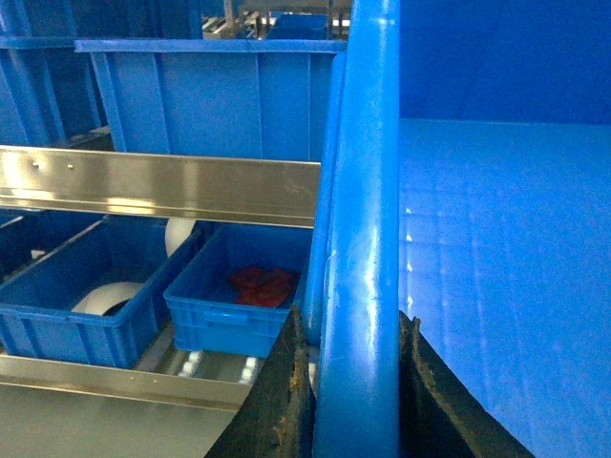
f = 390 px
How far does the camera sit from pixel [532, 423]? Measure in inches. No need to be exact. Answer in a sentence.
From where the picture was taken, pixel [532, 423] is about 8 inches away.
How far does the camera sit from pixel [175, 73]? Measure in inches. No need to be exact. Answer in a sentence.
From where the picture was taken, pixel [175, 73] is about 19 inches away.
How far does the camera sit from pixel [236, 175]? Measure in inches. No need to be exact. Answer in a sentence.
From where the picture was taken, pixel [236, 175] is about 21 inches away.
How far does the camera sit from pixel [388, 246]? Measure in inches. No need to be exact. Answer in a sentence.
From where the picture was taken, pixel [388, 246] is about 4 inches away.
